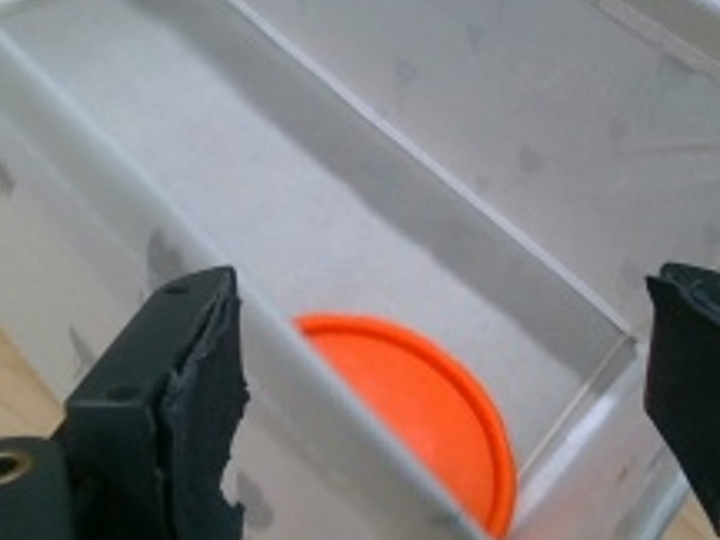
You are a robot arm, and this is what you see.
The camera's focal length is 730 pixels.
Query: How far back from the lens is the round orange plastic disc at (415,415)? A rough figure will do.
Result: 351 mm
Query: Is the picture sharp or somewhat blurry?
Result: Somewhat blurry
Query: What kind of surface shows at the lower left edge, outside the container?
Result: A light wooden surface
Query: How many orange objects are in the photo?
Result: There is one orange object.
